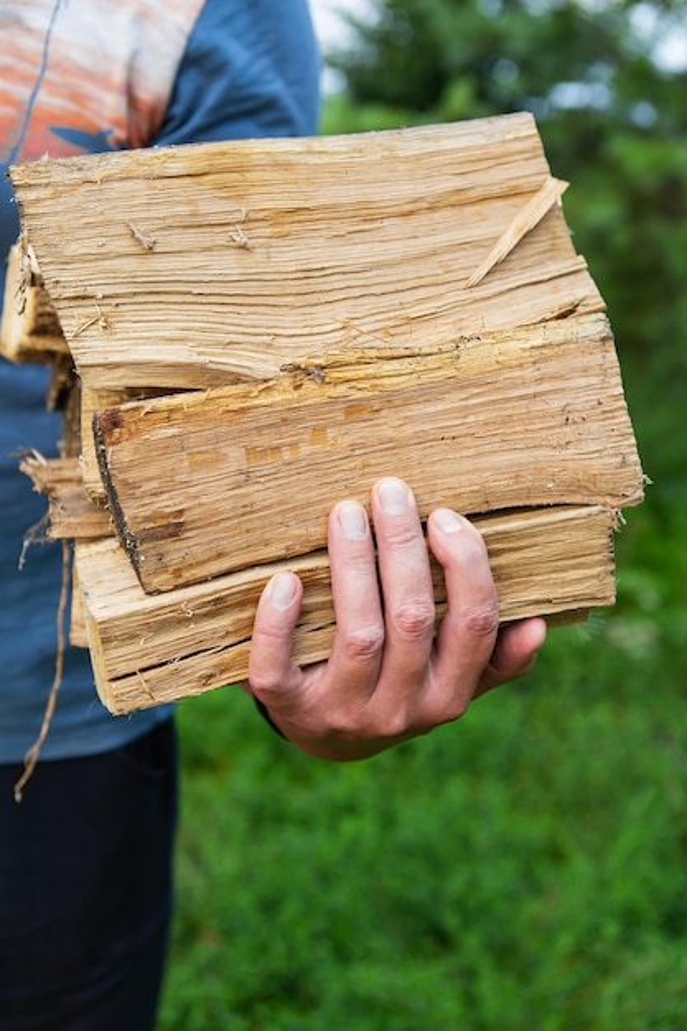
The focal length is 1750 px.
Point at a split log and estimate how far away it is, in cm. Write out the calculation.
Pixel: (322, 377)
Endpoints: (84, 417), (603, 328)
Size in pixels = sqrt((603 - 84)^2 + (417 - 328)^2) = 527 px
Real size: about 24.0 cm
Distance = focal length * real size / size in pixels = 1750 * 24.0 / 527 = 79.7 cm
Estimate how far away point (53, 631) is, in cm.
90.2
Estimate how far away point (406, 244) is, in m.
0.823
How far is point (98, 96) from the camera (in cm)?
83.1
